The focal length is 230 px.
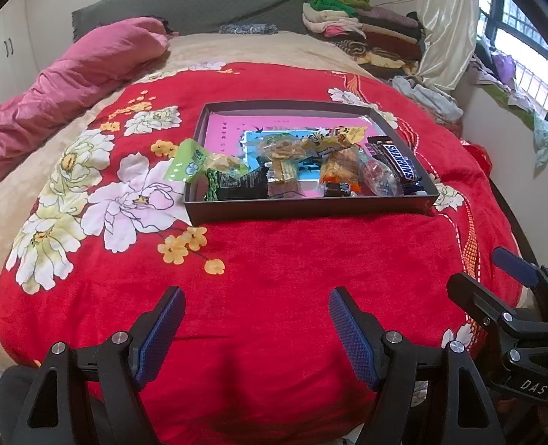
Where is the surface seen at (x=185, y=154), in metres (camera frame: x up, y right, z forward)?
(0.075, -0.096, 0.237)

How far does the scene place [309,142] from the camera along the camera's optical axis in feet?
0.899

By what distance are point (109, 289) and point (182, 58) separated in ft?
2.975

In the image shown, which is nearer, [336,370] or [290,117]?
[336,370]

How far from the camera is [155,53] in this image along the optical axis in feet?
2.134

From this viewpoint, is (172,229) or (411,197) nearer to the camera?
(172,229)

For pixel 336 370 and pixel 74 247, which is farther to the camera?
pixel 74 247

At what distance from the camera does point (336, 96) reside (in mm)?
468

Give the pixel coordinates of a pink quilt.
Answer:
(55, 92)

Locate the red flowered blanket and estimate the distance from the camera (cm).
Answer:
[264,271], 20.5 cm

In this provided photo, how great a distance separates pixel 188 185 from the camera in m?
0.225

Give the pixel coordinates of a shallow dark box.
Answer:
[302, 210]

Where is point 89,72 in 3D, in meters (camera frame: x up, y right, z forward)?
(0.446, -0.525, 0.415)

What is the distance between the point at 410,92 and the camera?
1.166 meters

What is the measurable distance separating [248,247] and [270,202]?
0.046m

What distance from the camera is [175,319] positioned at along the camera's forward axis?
9.5 centimetres

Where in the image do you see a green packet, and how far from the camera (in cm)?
[192,159], 23.6 cm

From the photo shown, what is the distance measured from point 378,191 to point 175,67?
773 mm

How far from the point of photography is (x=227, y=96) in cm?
42.2

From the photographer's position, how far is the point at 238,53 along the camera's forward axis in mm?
737

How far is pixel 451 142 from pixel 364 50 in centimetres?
135.9
